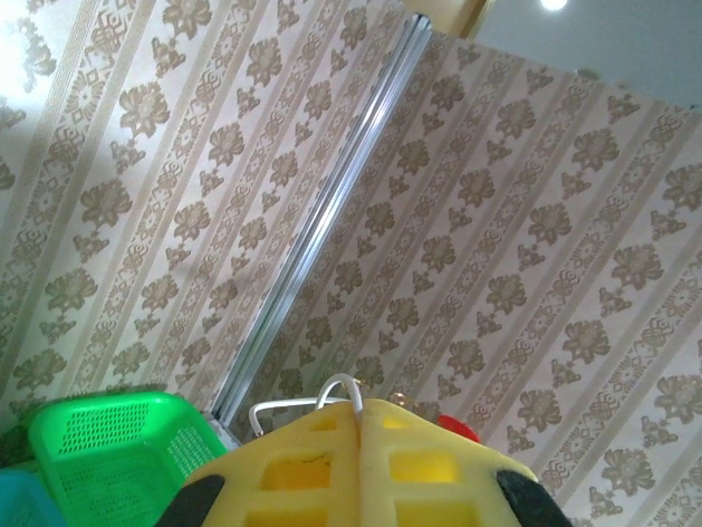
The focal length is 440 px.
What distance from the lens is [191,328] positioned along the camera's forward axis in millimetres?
824

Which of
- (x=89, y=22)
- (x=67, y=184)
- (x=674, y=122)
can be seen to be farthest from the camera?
(x=674, y=122)

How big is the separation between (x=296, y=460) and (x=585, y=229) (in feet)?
2.405

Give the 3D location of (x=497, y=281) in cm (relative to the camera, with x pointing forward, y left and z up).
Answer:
(75.2, -25.3, -3.2)

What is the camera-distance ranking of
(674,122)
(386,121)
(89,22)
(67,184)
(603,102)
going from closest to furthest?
1. (89,22)
2. (67,184)
3. (674,122)
4. (603,102)
5. (386,121)

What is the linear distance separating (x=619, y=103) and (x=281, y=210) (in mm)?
602

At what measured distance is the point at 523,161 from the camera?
745 millimetres

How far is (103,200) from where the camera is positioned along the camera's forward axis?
57.0cm

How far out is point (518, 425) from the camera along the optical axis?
716 millimetres

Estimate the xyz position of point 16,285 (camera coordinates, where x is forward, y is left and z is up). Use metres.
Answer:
(0.541, 0.421, -0.028)

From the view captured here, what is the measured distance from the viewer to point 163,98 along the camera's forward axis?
56.2 centimetres

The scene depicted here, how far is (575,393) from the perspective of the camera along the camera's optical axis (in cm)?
67.9

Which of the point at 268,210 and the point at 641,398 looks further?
the point at 268,210

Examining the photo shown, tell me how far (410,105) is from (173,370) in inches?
27.43

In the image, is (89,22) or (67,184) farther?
(67,184)

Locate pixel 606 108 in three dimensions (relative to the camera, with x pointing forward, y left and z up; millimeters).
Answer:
(688, -408, 247)

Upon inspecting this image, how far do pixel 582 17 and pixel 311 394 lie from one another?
2192 millimetres

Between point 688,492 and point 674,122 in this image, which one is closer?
point 688,492

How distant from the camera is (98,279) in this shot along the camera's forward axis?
624mm

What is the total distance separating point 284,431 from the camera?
0.078 m

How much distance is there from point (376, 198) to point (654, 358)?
0.540 metres

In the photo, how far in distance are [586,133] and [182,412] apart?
2.799 feet

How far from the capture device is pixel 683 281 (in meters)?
0.623
